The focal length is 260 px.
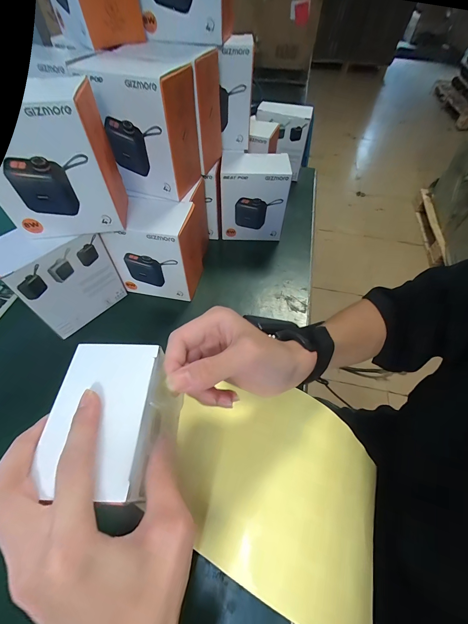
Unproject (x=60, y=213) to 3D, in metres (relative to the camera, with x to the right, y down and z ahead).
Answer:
(-0.166, -0.095, 0.253)

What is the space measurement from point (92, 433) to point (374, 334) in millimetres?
284

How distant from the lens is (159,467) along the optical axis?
17.6 centimetres

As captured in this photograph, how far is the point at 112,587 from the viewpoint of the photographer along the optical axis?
125 mm

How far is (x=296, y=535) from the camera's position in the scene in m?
0.223

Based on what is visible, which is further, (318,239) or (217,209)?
(318,239)

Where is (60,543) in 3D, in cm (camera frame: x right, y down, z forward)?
(-8.0, 10.6, 12.1)

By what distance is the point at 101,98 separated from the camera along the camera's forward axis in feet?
0.826

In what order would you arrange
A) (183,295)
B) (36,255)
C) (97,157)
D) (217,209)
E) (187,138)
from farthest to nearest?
(217,209)
(183,295)
(187,138)
(36,255)
(97,157)

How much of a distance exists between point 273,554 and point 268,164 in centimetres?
45.6

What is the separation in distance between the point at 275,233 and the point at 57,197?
29.9 centimetres

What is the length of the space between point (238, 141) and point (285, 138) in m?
0.164

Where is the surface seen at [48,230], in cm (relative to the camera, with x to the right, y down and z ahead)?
(-18.5, -8.2, 26.4)

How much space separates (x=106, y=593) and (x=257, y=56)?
141.1 centimetres

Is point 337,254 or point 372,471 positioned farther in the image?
point 337,254

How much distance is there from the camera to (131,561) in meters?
0.133

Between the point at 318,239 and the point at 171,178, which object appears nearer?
the point at 171,178

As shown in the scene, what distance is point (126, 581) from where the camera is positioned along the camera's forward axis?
12.9 cm

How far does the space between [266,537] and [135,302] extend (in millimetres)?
307

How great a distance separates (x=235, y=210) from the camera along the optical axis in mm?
400

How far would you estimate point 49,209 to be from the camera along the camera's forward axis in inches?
9.77

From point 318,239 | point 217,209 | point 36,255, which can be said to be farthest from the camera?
point 318,239

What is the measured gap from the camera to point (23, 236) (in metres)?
0.264
